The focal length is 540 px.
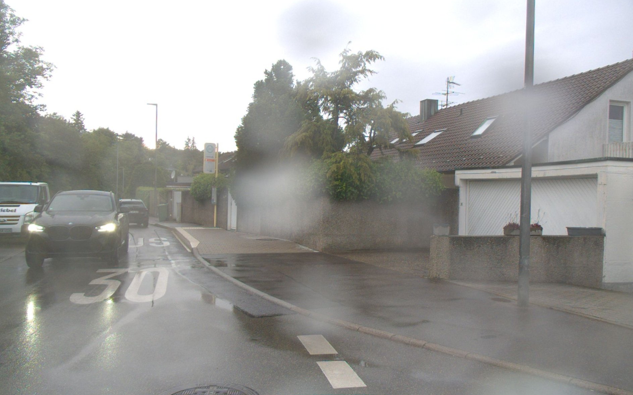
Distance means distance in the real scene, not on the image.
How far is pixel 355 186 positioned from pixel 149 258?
571cm

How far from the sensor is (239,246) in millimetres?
15470

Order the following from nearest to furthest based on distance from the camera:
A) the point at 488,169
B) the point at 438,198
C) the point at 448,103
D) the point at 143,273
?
the point at 143,273 → the point at 488,169 → the point at 438,198 → the point at 448,103

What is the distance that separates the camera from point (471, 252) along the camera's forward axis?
10625 mm

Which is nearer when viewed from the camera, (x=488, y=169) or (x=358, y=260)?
(x=358, y=260)

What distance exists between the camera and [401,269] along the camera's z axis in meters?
11.7

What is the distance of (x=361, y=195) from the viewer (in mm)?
15354

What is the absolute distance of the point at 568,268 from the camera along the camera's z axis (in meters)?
11.2

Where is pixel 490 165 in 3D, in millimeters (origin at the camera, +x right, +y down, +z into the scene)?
(5559, -988, 17193)

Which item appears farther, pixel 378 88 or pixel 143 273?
pixel 378 88

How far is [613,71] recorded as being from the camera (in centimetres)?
1927

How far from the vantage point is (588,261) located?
1130cm

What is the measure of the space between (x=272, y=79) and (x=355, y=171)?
6189 millimetres

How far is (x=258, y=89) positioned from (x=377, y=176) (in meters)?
6.16

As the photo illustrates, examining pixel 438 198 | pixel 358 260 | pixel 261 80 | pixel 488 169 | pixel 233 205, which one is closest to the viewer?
pixel 358 260

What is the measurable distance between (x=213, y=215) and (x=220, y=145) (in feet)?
11.0

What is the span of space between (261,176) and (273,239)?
2.18 m

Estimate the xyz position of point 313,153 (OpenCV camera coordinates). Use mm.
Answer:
(-95, -1314, 16790)

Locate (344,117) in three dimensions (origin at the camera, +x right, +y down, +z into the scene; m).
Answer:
(0.89, -2.43, 17.15)

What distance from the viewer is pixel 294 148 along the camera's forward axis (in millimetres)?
15468

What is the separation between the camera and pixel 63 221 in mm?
11760

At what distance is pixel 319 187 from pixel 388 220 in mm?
2375

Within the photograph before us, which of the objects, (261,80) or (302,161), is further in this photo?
(261,80)
